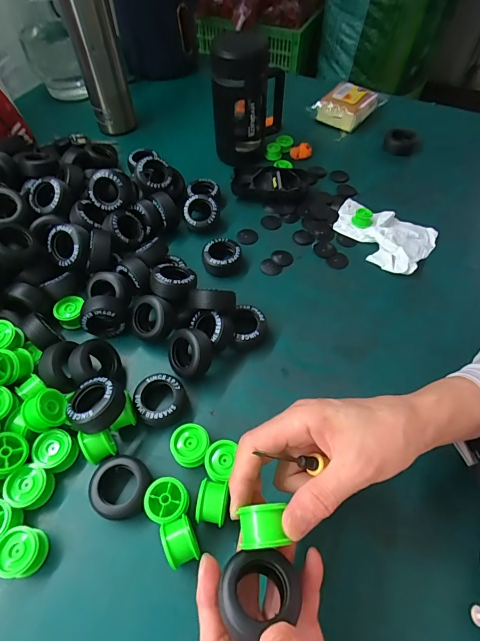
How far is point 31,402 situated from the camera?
329mm

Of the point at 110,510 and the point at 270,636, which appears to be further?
the point at 110,510

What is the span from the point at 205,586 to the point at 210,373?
0.641ft

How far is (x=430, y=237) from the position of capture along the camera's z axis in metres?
0.49

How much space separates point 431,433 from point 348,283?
0.24 meters

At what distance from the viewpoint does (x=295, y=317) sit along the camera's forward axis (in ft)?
1.42

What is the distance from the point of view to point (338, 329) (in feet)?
1.40

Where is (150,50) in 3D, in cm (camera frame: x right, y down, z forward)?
(-16.7, -50.1, 69.6)

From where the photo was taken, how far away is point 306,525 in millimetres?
223

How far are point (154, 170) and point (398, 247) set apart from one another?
329 millimetres

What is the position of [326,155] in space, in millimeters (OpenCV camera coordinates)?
(136, -259, 589)

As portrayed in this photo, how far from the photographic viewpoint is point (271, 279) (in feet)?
1.51

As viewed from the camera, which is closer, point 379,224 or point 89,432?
point 89,432

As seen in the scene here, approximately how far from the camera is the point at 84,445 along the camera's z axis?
0.32 metres

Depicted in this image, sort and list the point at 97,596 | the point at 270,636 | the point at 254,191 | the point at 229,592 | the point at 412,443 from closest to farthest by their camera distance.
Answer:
the point at 270,636 → the point at 229,592 → the point at 412,443 → the point at 97,596 → the point at 254,191

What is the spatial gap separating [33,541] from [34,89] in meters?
0.75

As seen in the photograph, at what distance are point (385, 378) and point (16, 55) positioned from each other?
791 mm

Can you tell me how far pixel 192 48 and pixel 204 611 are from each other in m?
0.82

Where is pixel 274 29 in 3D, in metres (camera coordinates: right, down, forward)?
(0.115, -0.959, 1.235)

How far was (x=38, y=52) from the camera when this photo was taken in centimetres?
65.2

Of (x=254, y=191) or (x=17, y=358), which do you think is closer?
(x=17, y=358)

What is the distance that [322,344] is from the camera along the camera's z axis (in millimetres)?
415

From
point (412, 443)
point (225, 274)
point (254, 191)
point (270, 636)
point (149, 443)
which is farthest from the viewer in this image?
point (254, 191)
